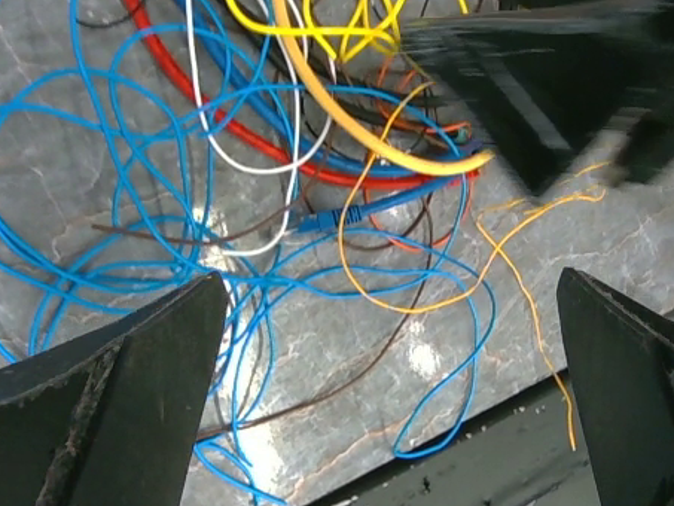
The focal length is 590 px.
distance camera to the spot at column 625, row 348 (inches) = 4.0
the spot at column 90, row 209 z distance from camera (inches) = 9.5
farther of the spot at column 61, row 70 and the spot at column 335, row 226 = spot at column 335, row 226
foreground pick, the spot at column 508, row 404 vs the spot at column 231, row 317 = spot at column 231, row 317
